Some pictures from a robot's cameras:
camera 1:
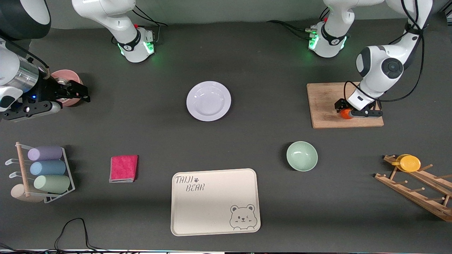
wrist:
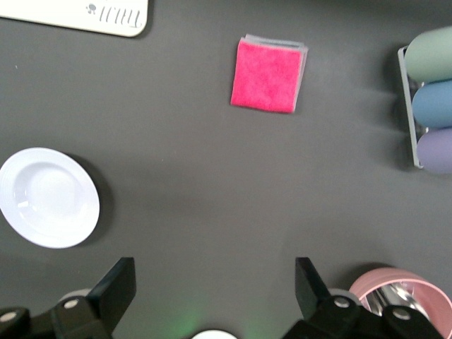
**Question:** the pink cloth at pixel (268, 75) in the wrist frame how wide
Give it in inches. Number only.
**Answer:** 4.8

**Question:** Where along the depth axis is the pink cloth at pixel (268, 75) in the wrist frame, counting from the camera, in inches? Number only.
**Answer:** 19.4

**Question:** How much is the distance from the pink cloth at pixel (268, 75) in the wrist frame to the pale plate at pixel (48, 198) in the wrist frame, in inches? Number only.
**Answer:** 20.8

